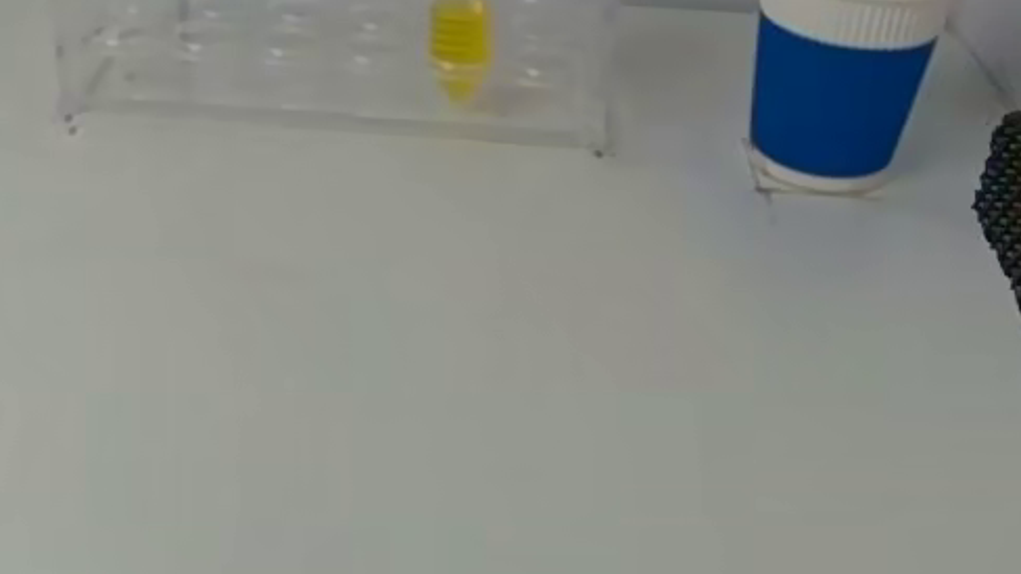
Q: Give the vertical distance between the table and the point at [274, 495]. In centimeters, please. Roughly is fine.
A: 0
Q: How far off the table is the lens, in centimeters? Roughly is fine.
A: 27
